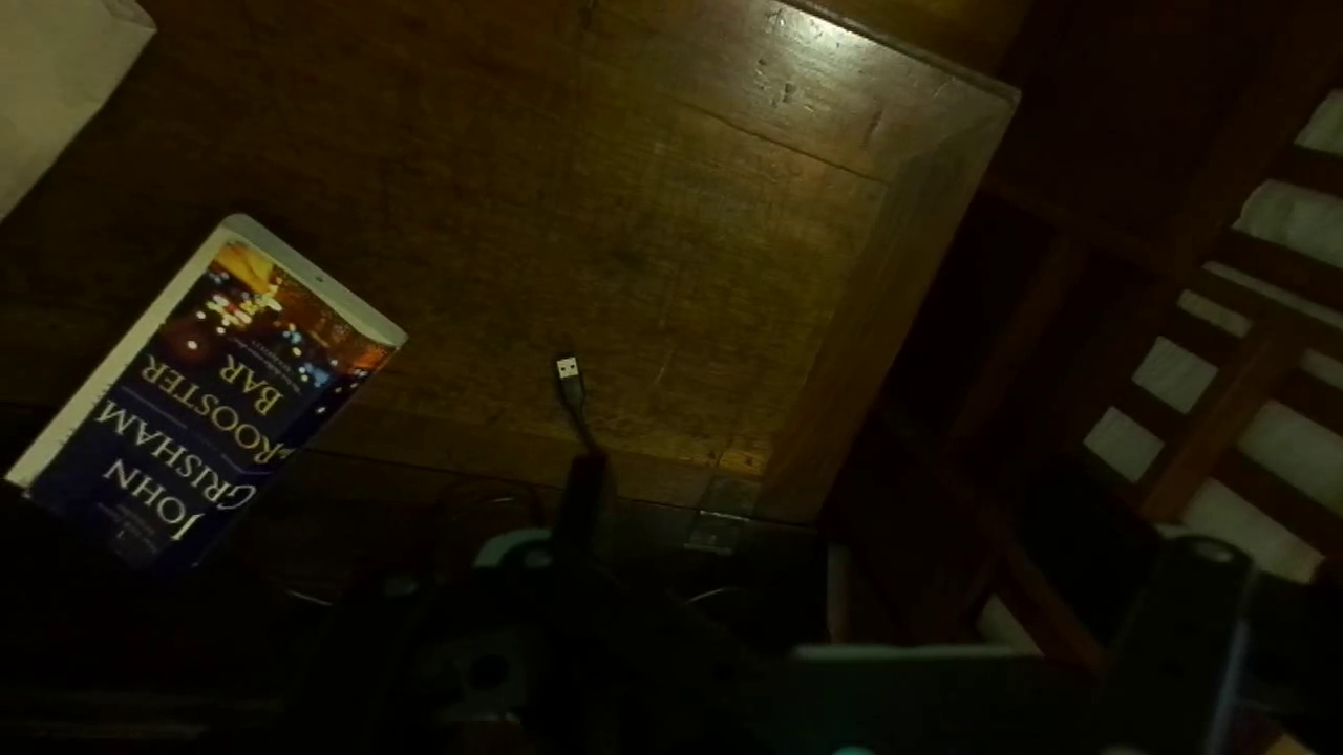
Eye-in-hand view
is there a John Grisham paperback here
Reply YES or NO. YES
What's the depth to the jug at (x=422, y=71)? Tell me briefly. This photo doesn't show any jug.
